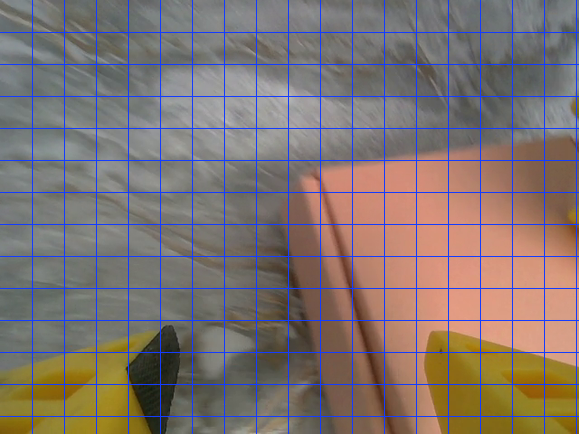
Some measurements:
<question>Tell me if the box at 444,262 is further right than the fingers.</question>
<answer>Yes.</answer>
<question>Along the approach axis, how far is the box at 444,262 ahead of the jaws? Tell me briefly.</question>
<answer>I'd say 4.0 cm.</answer>
